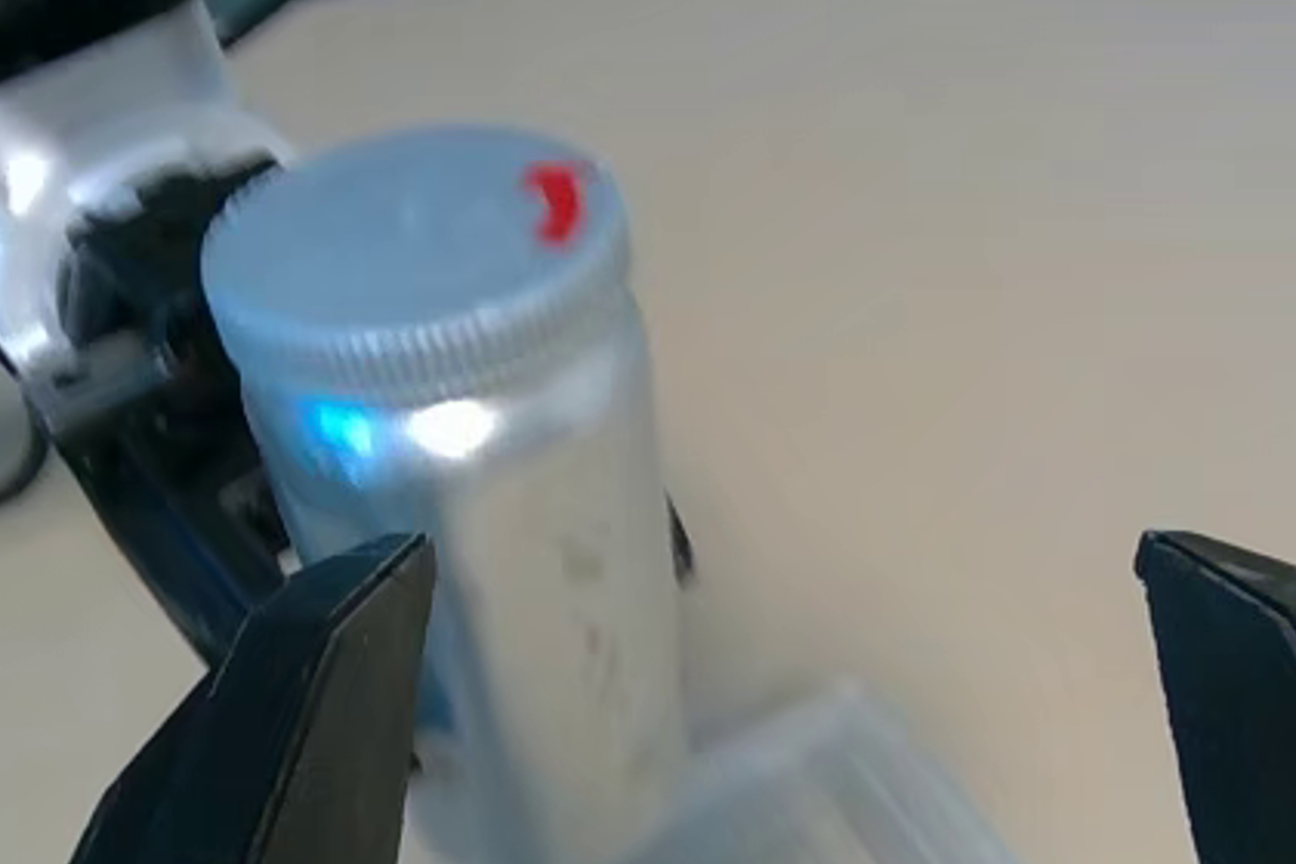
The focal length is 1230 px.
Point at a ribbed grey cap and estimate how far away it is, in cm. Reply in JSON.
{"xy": [405, 266], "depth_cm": 14.7}
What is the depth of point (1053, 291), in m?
0.473
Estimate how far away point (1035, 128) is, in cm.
56.5
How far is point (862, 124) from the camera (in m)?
0.580
